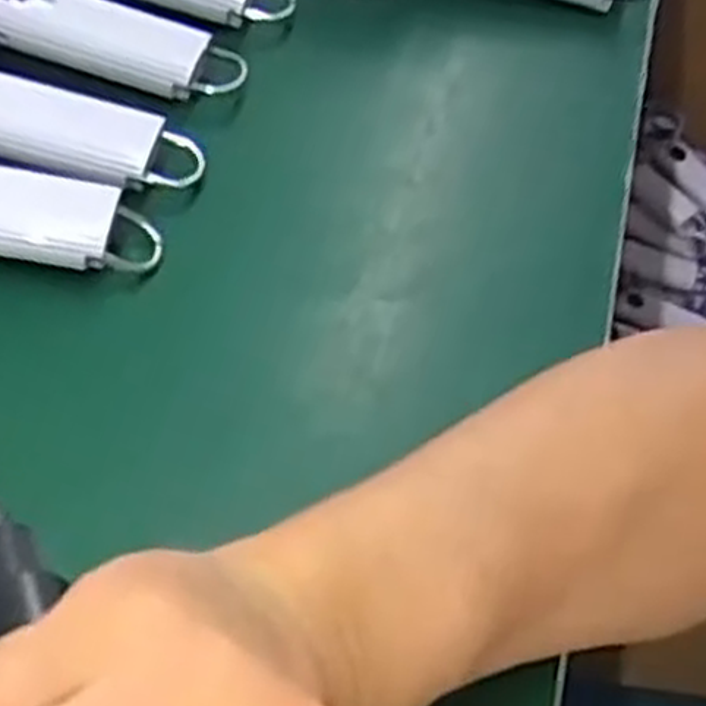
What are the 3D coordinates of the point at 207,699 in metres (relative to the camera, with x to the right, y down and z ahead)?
(-0.028, 0.066, 0.226)

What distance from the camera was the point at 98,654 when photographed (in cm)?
23.4

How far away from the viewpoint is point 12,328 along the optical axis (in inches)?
19.60

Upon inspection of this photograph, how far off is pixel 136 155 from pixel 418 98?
15.3 centimetres

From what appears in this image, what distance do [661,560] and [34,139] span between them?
1.113ft

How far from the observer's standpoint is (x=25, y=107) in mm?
531

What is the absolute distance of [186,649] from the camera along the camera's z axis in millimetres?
235

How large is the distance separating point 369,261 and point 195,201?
8.8 cm

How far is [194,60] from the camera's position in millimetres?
580

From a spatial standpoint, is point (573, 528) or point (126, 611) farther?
point (573, 528)

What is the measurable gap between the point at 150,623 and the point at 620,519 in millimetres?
166

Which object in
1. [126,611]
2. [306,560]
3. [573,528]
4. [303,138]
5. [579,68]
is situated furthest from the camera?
[579,68]

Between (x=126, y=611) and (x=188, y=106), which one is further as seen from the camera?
(x=188, y=106)

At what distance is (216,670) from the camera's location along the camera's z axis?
9.11 inches

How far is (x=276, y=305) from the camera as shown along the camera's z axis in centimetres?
50.1

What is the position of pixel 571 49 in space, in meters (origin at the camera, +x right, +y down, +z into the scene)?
(0.120, -0.167, 0.633)

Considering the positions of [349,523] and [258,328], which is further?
[258,328]

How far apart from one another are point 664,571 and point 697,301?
3.734 ft

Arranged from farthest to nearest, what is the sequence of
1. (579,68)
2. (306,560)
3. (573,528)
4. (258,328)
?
1. (579,68)
2. (258,328)
3. (573,528)
4. (306,560)

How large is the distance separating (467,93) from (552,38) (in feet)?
0.240

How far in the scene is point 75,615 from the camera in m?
0.244

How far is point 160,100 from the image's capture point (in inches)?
22.78

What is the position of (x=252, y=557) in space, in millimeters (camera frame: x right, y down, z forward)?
(-26, 52, 301)
